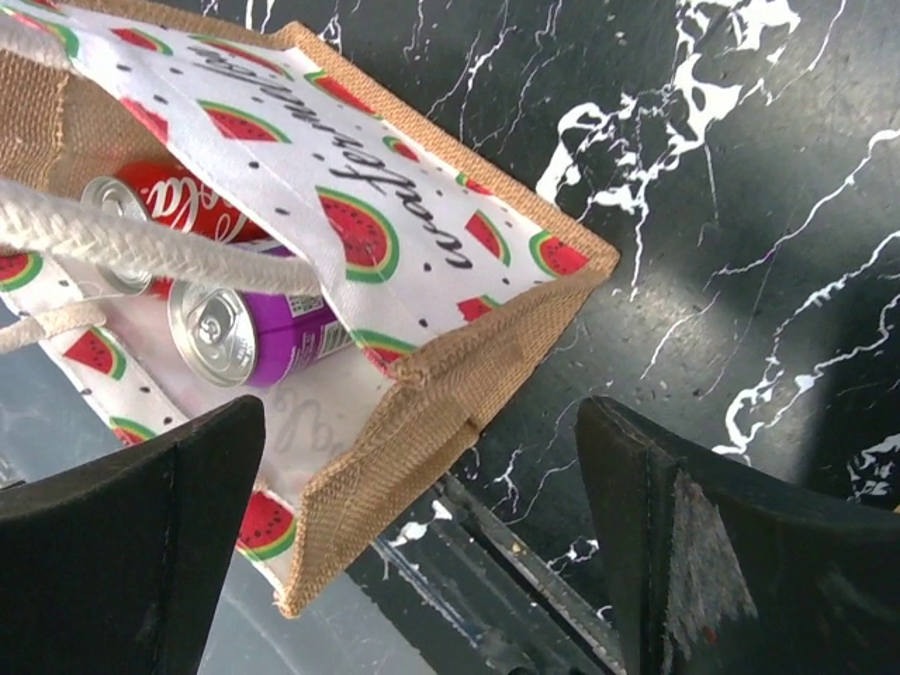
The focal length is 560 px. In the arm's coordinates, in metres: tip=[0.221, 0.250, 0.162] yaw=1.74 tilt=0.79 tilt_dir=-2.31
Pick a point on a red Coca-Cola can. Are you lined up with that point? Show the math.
Red Coca-Cola can: at (161, 193)
Spot straight below the gripper: (492, 362)
Error right in the picture: about -0.157 m
Error up in the picture: about 0.052 m
Picture right, in the arm's axes = (cos(yaw), sin(yaw)) = (cos(1.74), sin(1.74)) = (-0.168, 0.986)
Picture up, in the arm's axes = (-sin(yaw), cos(yaw)) = (-0.986, -0.168)
Move = error right * picture right + error up * picture up = -0.157 * (-0.168, 0.986) + 0.052 * (-0.986, -0.168) = (-0.025, -0.164) m
Target = tip + move = (0.221, 0.250) + (-0.025, -0.164) = (0.196, 0.086) m
Length of the move = sqrt((-0.025)^2 + (-0.164)^2) = 0.166 m
Lined up (within 0.02 m)? 0.166 >= 0.02, so no
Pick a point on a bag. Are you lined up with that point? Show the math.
Bag: at (386, 429)
Spot straight below the gripper: (492, 362)
Error right in the picture: about -0.019 m
Error up in the picture: about -0.015 m
Picture right, in the arm's axes = (cos(yaw), sin(yaw)) = (cos(1.74), sin(1.74)) = (-0.168, 0.986)
Picture up, in the arm's axes = (-sin(yaw), cos(yaw)) = (-0.986, -0.168)
Move = error right * picture right + error up * picture up = -0.019 * (-0.168, 0.986) + (-0.015) * (-0.986, -0.168) = (0.018, -0.016) m
Target = tip + move = (0.221, 0.250) + (0.018, -0.016) = (0.239, 0.234) m
Length of the move = sqrt(0.018^2 + (-0.016)^2) = 0.024 m
Lined up (within 0.02 m)? 0.024 >= 0.02, so no
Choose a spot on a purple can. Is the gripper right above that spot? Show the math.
Purple can: at (235, 338)
Spot straight below the gripper: (492, 362)
Error right in the picture: about -0.112 m
Error up in the picture: about -0.005 m (measured parallel to the ground, though from here the point appears above the landing spot)
Picture right, in the arm's axes = (cos(yaw), sin(yaw)) = (cos(1.74), sin(1.74)) = (-0.168, 0.986)
Picture up, in the arm's axes = (-sin(yaw), cos(yaw)) = (-0.986, -0.168)
Move = error right * picture right + error up * picture up = -0.112 * (-0.168, 0.986) + (-0.005) * (-0.986, -0.168) = (0.024, -0.110) m
Target = tip + move = (0.221, 0.250) + (0.024, -0.110) = (0.245, 0.140) m
Length of the move = sqrt(0.024^2 + (-0.110)^2) = 0.113 m
Lined up (within 0.02 m)? 0.113 >= 0.02, so no
